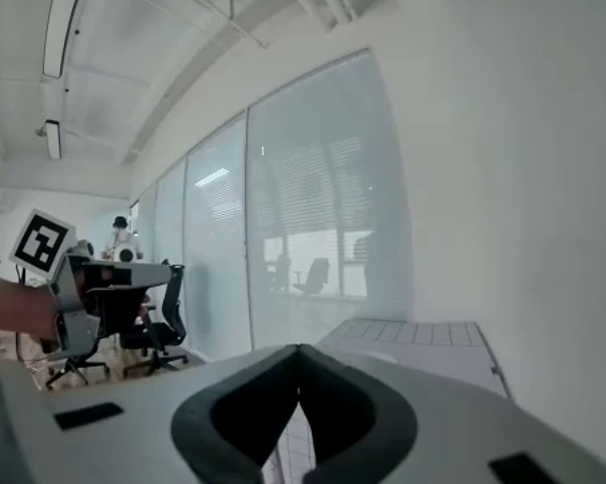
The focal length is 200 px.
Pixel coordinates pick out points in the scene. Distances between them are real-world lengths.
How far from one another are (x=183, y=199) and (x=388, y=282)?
86.00 inches

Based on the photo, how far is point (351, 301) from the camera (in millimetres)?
1011

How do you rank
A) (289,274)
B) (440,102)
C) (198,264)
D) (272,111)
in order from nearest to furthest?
(440,102) → (289,274) → (272,111) → (198,264)

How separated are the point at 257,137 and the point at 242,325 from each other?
145.6cm

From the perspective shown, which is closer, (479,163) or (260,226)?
(479,163)

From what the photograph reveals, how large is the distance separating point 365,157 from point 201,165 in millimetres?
1662

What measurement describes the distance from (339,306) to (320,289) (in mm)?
143

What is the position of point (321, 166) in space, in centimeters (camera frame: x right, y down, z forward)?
(10.9, -43.8, 112.7)

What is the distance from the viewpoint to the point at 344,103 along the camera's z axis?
3.459 feet

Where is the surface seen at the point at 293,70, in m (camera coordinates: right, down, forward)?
(-0.065, -1.314, 1.273)

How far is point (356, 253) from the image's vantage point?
1007 millimetres

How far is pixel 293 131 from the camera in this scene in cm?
124.2

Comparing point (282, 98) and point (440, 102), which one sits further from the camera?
point (282, 98)

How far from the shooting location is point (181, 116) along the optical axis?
231.1 cm

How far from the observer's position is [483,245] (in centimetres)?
68.0

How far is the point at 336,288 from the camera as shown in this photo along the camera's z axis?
1059mm

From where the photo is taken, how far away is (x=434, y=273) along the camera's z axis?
795mm

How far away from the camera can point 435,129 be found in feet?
2.605

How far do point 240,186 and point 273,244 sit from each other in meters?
0.571

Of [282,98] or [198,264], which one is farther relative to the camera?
[198,264]

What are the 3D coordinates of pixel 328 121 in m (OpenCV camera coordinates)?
(0.154, -0.728, 1.107)

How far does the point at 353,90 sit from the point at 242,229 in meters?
1.184

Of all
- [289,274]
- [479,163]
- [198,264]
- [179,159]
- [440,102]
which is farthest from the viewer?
[179,159]
